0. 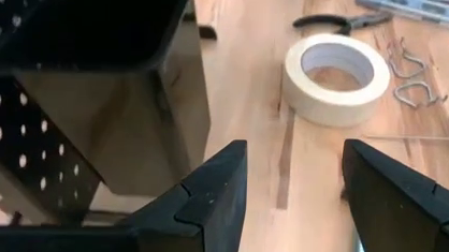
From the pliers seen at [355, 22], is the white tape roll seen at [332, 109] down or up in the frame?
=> Down.
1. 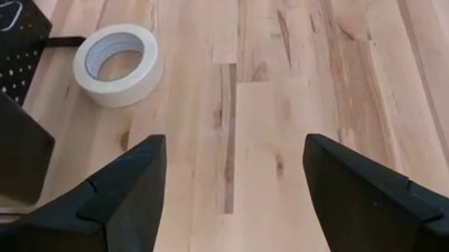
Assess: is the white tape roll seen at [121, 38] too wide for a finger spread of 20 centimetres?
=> No.
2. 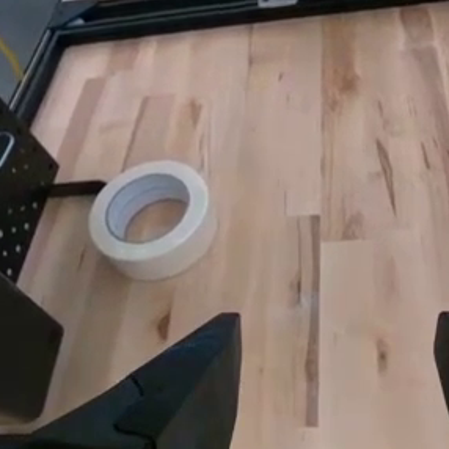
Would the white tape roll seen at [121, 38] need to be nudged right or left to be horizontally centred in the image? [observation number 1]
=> Right.
